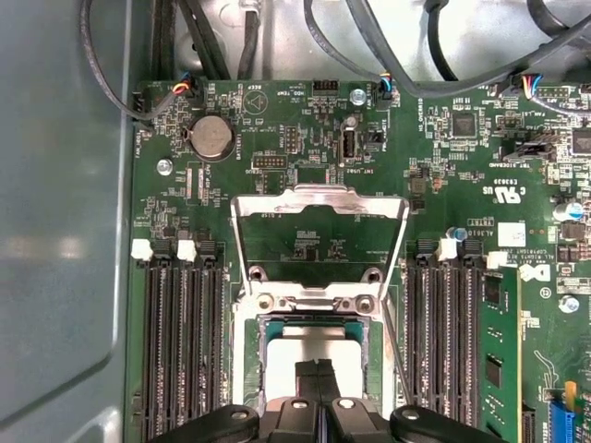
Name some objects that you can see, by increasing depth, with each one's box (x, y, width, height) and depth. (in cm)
- black cable: [346, 0, 245, 98]; 12.6 cm
- black cable: [303, 0, 77, 82]; 13.0 cm
- black cable: [79, 0, 96, 120]; 14.0 cm
- green motherboard: [125, 80, 466, 363]; 16.0 cm
- blue connector: [550, 401, 25, 42]; 16.3 cm
- silver cylindrical capacitor: [553, 202, 32, 20]; 16.5 cm
- silver cylindrical capacitor: [446, 227, 22, 15]; 16.7 cm
- metal CPU socket bracket: [231, 185, 178, 218]; 16.8 cm
- black memory slot: [441, 260, 23, 160]; 16.9 cm
- silver cylindrical capacitor: [559, 294, 21, 20]; 17.1 cm
- black memory slot: [404, 262, 16, 141]; 17.2 cm
- black memory slot: [187, 268, 16, 151]; 17.3 cm
- black memory slot: [168, 267, 16, 162]; 17.3 cm
- black memory slot: [156, 267, 18, 167]; 17.3 cm
- black memory slot: [141, 265, 19, 176]; 17.4 cm
- black cable: [424, 0, 34, 81]; 18.3 cm
- black cable: [179, 0, 52, 79]; 19.2 cm
- black cable: [237, 11, 22, 68]; 19.5 cm

